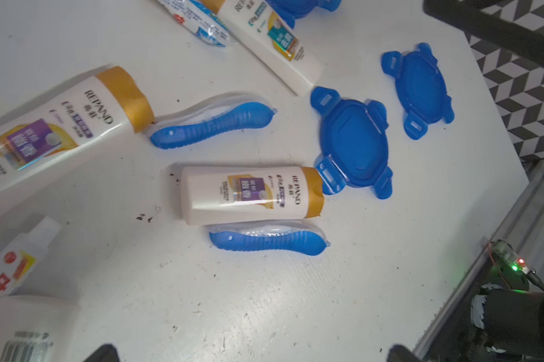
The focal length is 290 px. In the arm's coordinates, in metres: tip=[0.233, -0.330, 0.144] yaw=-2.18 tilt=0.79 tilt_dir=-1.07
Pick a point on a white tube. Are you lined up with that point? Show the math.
White tube: pixel (189, 11)
Where the gripper would land if lowered vertically: (164, 299)
Offset right in the picture: about 0.005 m
Offset up in the picture: about 0.210 m
Picture right, in the arm's axes = (cos(yaw), sin(yaw)) = (cos(-2.18), sin(-2.18)) = (-0.572, -0.820)
Picture up, in the arm's axes = (-sin(yaw), cos(yaw)) = (0.820, -0.572)
Move = offset right * picture right + offset up * picture up = 0.005 * (-0.572, -0.820) + 0.210 * (0.820, -0.572) = (0.169, -0.124) m
Target = tip + move = (0.233, -0.330) + (0.169, -0.124) = (0.402, -0.454) m
Length of the move = sqrt(0.169^2 + (-0.124)^2) = 0.210 m
Lined up (within 0.02 m)? 0.210 >= 0.02, so no
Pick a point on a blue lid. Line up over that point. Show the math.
Blue lid: pixel (354, 123)
Where the gripper would land if lowered vertically: (164, 299)
Offset right in the picture: about 0.186 m
Offset up in the picture: about 0.155 m
Picture right, in the arm's axes = (cos(yaw), sin(yaw)) = (cos(-2.18), sin(-2.18)) = (-0.572, -0.820)
Picture up, in the arm's axes = (-sin(yaw), cos(yaw)) = (0.820, -0.572)
Move = offset right * picture right + offset up * picture up = 0.186 * (-0.572, -0.820) + 0.155 * (0.820, -0.572) = (0.021, -0.241) m
Target = tip + move = (0.233, -0.330) + (0.021, -0.241) = (0.254, -0.571) m
Length of the move = sqrt(0.021^2 + (-0.241)^2) = 0.242 m
Lined up to begin with (within 0.02 m)? 0.242 >= 0.02, so no
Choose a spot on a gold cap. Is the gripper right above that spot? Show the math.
Gold cap: pixel (117, 79)
Where the gripper would land if lowered vertically: (164, 299)
Offset right in the picture: about -0.043 m
Offset up in the picture: about 0.136 m
Picture right, in the arm's axes = (cos(yaw), sin(yaw)) = (cos(-2.18), sin(-2.18)) = (-0.572, -0.820)
Picture up, in the arm's axes = (-sin(yaw), cos(yaw)) = (0.820, -0.572)
Move = offset right * picture right + offset up * picture up = -0.043 * (-0.572, -0.820) + 0.136 * (0.820, -0.572) = (0.136, -0.043) m
Target = tip + move = (0.233, -0.330) + (0.136, -0.043) = (0.369, -0.373) m
Length of the move = sqrt(0.136^2 + (-0.043)^2) = 0.143 m
Lined up (within 0.02 m)? 0.143 >= 0.02, so no
